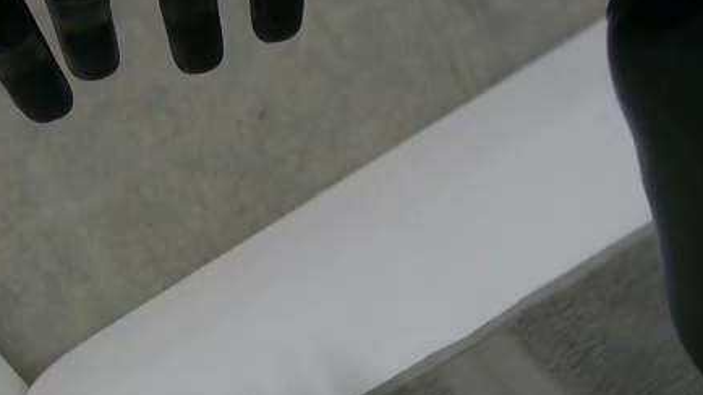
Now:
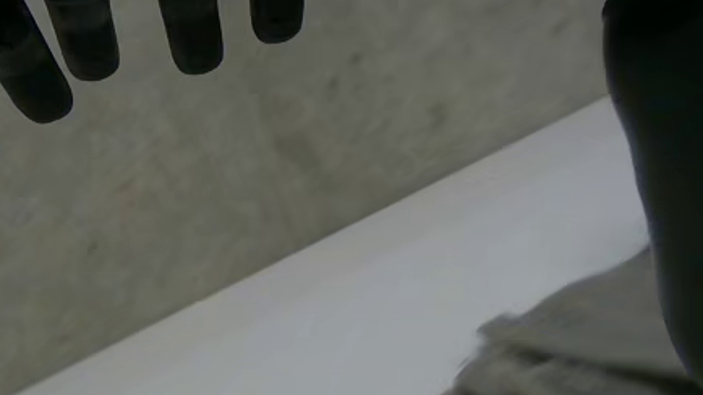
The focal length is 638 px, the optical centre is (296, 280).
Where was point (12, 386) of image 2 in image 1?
[200, 258]
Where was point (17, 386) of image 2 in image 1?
[205, 257]
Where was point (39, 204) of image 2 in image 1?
[208, 77]
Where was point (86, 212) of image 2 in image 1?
[253, 81]
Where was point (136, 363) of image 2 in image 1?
[324, 228]
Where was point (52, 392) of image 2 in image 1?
[244, 261]
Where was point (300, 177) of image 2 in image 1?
[467, 19]
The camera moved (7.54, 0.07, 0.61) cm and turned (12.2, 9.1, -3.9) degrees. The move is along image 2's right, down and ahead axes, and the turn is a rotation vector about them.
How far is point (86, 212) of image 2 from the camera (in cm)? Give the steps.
In image 1: (253, 81)
Lens distortion: small
Without the rotation = (253, 81) rotated by (-12.2, -9.1, 3.9) degrees = (162, 215)
Disparity in x = 162 − 86 = 76 px
Pixels from centre = 162 − 296 = -134 px
Depth = (focal length × move right − pixels from centre × move ahead) ÷ disparity = (638 × 7.54 − (-134) × 0.61) ÷ 76 = (4810.52 − (-81.74)) ÷ 76 = 4892.26 ÷ 76 = 64.4 cm
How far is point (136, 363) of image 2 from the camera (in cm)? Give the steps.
In image 1: (324, 228)
Lens distortion: small
Without the rotation = (324, 228) rotated by (-12.2, -9.1, 3.9) degrees = (221, 363)
Disparity in x = 221 − 136 = 85 px
Pixels from centre = 221 − 296 = -75 px
Depth = (focal length × move right − pixels from centre × move ahead) ÷ disparity = (638 × 7.54 − (-75) × 0.61) ÷ 85 = (4810.52 − (-45.75)) ÷ 85 = 4856.27 ÷ 85 = 57.1 cm
